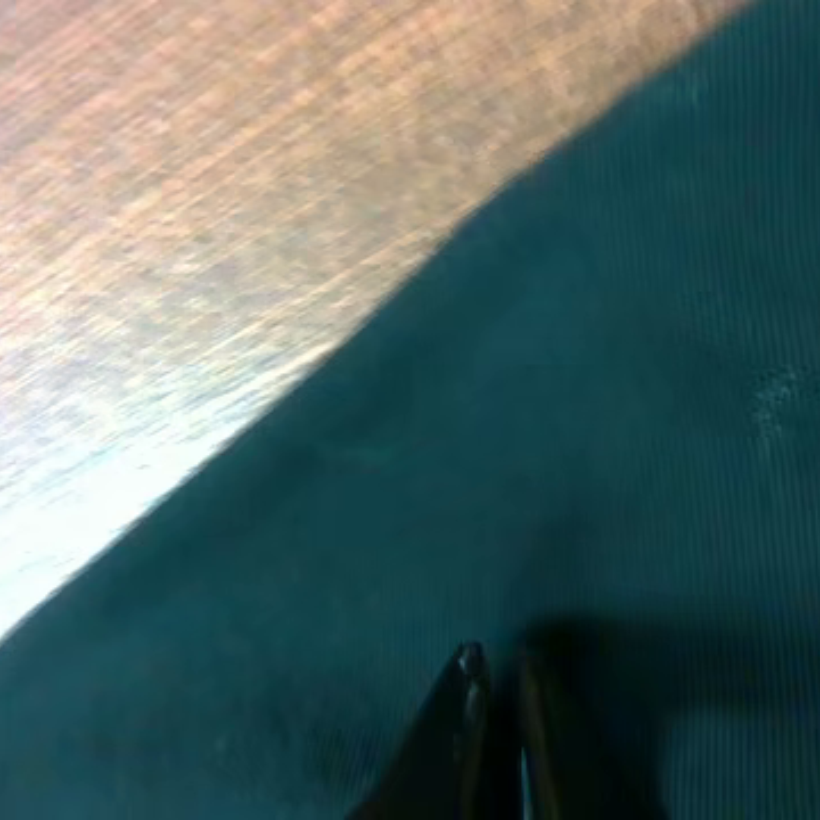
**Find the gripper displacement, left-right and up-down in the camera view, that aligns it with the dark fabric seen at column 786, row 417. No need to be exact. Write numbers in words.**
four centimetres right and three centimetres up

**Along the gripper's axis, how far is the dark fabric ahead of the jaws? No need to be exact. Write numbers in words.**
two centimetres

